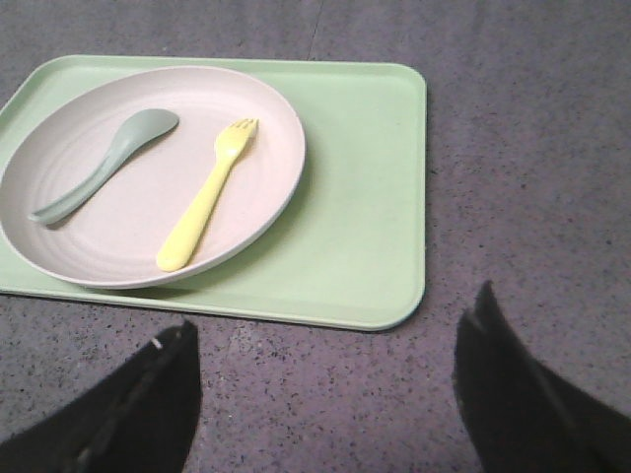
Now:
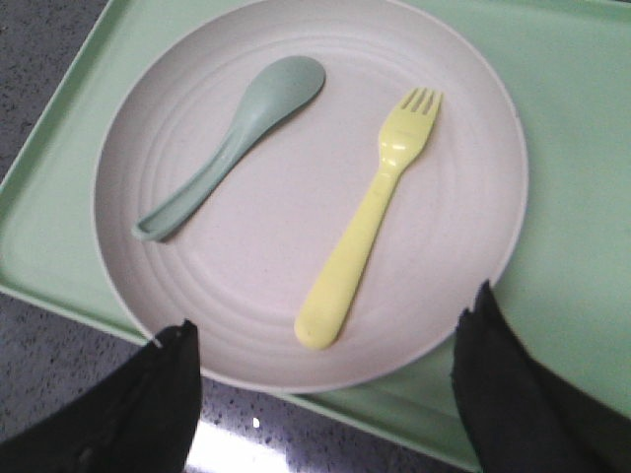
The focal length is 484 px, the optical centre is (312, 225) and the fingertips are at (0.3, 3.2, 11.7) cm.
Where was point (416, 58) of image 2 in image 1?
[239, 101]
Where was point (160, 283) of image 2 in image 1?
[50, 252]
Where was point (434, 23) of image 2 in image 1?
[247, 78]
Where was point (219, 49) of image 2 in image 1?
[99, 108]
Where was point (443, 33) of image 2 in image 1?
[256, 85]
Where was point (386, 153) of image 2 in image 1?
[221, 154]
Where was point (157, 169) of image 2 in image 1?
[50, 187]
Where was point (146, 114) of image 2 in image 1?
[42, 151]
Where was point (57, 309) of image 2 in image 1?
out of view
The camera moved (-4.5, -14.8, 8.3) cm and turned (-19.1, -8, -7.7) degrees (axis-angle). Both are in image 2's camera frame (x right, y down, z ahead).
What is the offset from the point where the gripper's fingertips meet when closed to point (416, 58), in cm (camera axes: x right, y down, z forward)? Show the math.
In image 1: (239, 101)
Lens distortion: small
With the camera's turn undone = (239, 101) rotated by (19.1, 8, 7.7) degrees = (333, -98)
Shift in y = -98 - 58 = -156 px
Pixels from centre = -98 - 225 = -323 px
Depth = (focal length * move down - pixels from centre * move ahead) / shift = (484 * (-14.8) - (-323) * 8.3) / (-156) = (-7163.2 - (-2680.9)) / (-156) = -4482.3 / (-156) = 28.7 cm
Right of the camera = (x - centre x) * depth / focal length = (416 - 312) * 28.7 / 484 = 6.2 cm
Down from the camera = (y - centre y) * depth / focal length = (58 - 225) * 28.7 / 484 = -9.9 cm
From the fingertips = (right, down, depth) - fingertips = (6.2, -9.9, 28.7) - (0.3, 3.2, 11.7) = (5.9, -13.1, 17.0) cm
Between the fingers? no
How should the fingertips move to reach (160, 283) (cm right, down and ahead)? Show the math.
In image 1: (50, 252)
Lens distortion: small
With the camera's turn undone = (50, 252) rotated by (19.1, 8, 7.7) degrees = (131, 60)
Shift in y = 60 - 283 = -223 px
Pixels from centre = 60 - 225 = -165 px
Depth = (focal length * move down - pixels from centre * move ahead) / shift = (484 * (-14.8) - (-165) * 8.3) / (-223) = (-7163.2 - (-1369.5)) / (-223) = -5793.7 / (-223) = 26.0 cm
Right of the camera = (x - centre x) * depth / focal length = (160 - 312) * 26.0 / 484 = -8.2 cm
Down from the camera = (y - centre y) * depth / focal length = (283 - 225) * 26.0 / 484 = 3.1 cm
From the fingertips = (right, down, depth) - fingertips = (-8.2, 3.1, 26.0) - (0.3, 3.2, 11.7) = (-8.5, -0.1, 14.3) cm
Between the fingers? no
